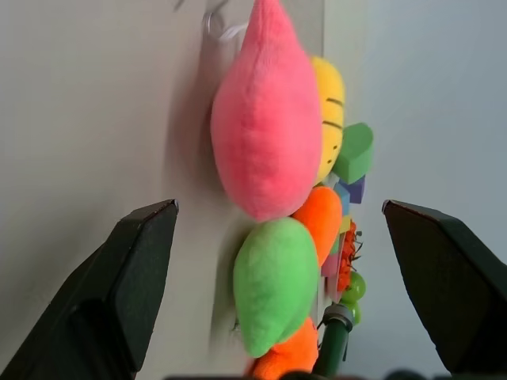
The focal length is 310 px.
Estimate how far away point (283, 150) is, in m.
0.139
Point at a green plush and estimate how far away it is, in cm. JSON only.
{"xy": [275, 265], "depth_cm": 20.2}
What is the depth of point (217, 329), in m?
0.198
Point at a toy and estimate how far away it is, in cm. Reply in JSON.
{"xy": [266, 118], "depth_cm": 12.8}
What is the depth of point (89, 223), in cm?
10.1
